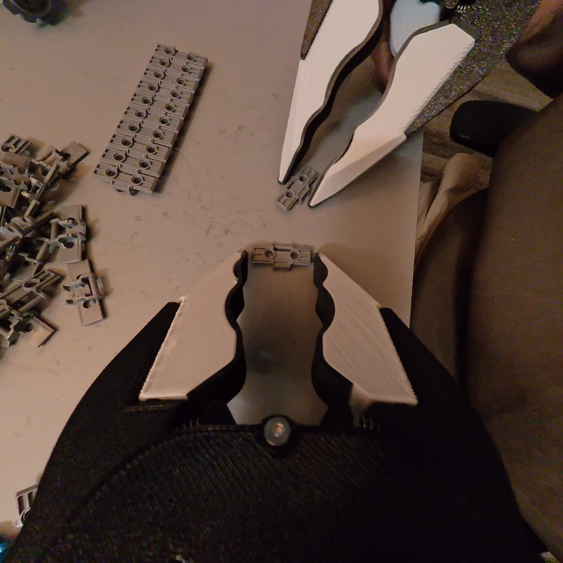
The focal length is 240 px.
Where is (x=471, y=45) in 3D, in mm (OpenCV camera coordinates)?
(84, -105, 105)

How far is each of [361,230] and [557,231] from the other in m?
0.108

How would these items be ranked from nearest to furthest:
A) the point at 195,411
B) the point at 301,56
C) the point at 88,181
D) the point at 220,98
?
1. the point at 195,411
2. the point at 301,56
3. the point at 88,181
4. the point at 220,98

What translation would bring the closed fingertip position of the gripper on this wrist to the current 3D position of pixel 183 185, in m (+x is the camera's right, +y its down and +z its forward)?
(-0.067, -0.051, 0.008)

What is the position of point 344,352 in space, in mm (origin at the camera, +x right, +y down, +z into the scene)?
(20, 23, 75)

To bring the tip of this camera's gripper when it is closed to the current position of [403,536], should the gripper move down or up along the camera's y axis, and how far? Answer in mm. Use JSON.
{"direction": "down", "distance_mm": 56}

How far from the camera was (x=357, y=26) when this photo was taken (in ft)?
0.382

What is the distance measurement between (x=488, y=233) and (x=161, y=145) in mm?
234

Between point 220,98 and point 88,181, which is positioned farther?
point 220,98

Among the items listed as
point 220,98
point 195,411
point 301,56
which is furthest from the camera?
point 220,98

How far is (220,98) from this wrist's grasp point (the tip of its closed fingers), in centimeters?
13.7

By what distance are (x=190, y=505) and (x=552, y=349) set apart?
177 mm

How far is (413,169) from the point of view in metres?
0.186

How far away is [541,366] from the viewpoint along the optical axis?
0.124 m

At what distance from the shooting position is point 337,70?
0.413 feet

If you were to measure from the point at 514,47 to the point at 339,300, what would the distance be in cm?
27.4

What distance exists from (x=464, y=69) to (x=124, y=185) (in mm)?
190

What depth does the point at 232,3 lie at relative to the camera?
20.5cm

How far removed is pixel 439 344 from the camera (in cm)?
17.3

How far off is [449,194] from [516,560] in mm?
337

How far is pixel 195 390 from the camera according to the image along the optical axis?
0.209ft

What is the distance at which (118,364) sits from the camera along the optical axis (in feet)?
0.234

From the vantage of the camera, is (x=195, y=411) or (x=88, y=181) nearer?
(x=195, y=411)

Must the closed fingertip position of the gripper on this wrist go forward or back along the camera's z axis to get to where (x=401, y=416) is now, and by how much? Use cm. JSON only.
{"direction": "back", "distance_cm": 9.4}

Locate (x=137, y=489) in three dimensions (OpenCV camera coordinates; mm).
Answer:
(-27, 38, 44)

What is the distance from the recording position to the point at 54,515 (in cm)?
4.3
